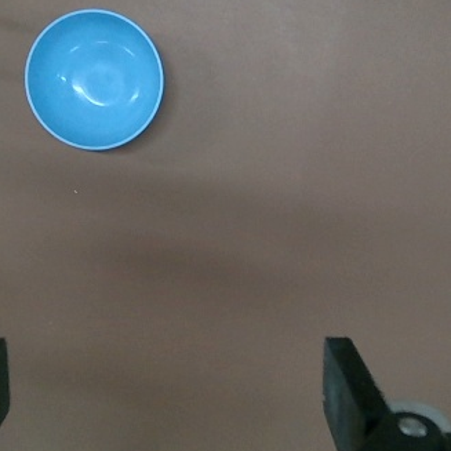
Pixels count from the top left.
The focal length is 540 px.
What's the minimum gripper opening that fits around the bowl located at (94, 71)?
[A] 52.9 centimetres
[B] 13.3 centimetres
[C] 26.6 centimetres
[D] 6.7 centimetres
=> [B]
At what distance from the camera does the bowl located at (94, 71) appear?
[A] 55.0 centimetres
[B] 220.9 centimetres
[C] 110.2 centimetres
=> [A]
